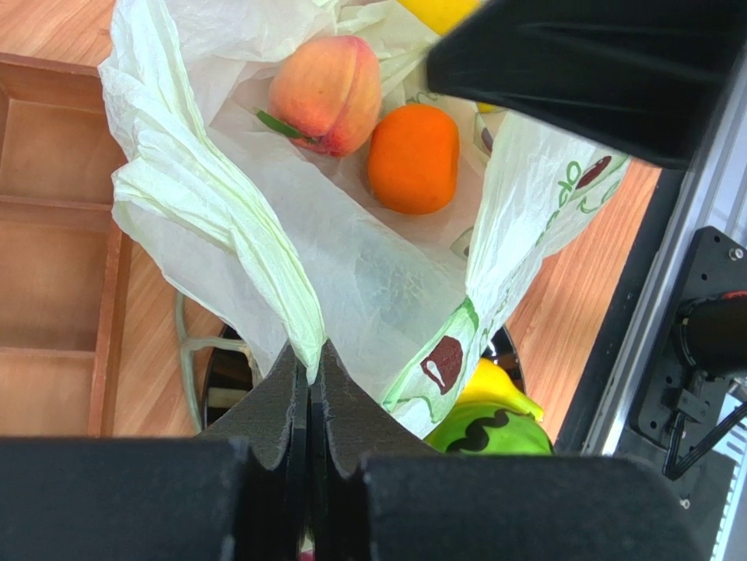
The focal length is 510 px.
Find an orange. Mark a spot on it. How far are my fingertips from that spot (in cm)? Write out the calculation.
Where the fingertips would meet: at (310, 349), depth ≈ 14.9 cm
Orange: at (415, 137), depth ≈ 32.7 cm
Ahead = object depth − fingertip depth = 32.7 − 14.9 = 17.8 cm
Right of the fingertips ≈ 6.7 cm
Down from the fingertips ≈ -11.5 cm
Straight-line distance = √(ahead² + right² + down²) = √(17.8² + 6.7² + (-11.5)²) = 22.2 cm
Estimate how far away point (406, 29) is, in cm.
34.9
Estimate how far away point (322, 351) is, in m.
0.13
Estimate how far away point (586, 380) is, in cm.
41.0
